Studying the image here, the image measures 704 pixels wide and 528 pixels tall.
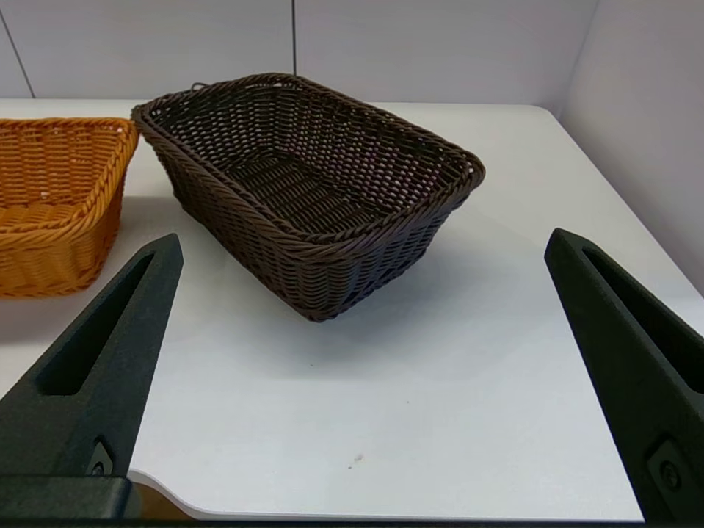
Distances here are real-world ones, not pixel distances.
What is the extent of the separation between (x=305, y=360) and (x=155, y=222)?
25.5cm

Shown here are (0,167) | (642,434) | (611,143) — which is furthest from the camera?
(611,143)

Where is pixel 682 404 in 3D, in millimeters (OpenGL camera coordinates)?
(52, -22, -78)

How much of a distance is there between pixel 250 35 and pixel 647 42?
0.521 metres

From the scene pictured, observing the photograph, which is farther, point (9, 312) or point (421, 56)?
point (421, 56)

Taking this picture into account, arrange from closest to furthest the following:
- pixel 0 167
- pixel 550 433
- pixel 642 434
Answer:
1. pixel 642 434
2. pixel 550 433
3. pixel 0 167

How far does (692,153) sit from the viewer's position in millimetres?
525

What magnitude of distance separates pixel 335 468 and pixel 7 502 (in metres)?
0.262

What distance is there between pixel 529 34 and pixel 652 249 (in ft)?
1.307

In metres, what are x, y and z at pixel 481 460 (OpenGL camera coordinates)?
(0.082, -0.125, -0.306)

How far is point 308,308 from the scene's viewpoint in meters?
0.379

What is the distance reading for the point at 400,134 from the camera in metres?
0.468

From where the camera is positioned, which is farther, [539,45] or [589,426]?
[539,45]

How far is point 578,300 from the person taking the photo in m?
0.112

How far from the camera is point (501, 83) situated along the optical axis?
2.527ft

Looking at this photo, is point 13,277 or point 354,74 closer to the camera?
point 13,277

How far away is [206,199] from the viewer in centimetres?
40.8

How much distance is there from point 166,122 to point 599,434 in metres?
0.466

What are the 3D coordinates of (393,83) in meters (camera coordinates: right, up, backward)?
(0.064, 0.287, -0.759)

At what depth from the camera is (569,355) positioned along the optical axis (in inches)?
14.99

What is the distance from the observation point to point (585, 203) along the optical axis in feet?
1.852

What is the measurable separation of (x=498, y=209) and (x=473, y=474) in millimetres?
326

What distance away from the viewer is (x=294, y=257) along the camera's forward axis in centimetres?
32.1
